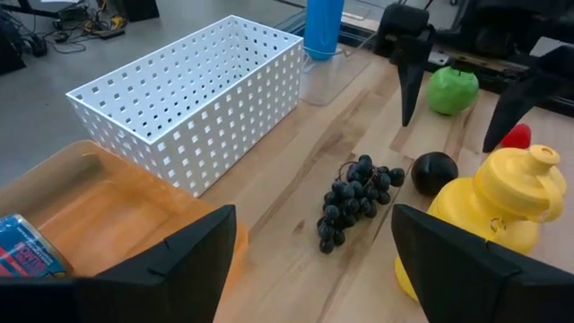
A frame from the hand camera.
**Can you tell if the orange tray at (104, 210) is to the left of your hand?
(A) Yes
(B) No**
A

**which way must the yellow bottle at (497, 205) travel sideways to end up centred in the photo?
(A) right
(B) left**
B

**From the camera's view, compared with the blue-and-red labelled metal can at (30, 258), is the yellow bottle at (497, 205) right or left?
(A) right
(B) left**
A

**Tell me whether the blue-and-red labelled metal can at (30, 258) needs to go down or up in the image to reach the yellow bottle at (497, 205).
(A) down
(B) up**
B

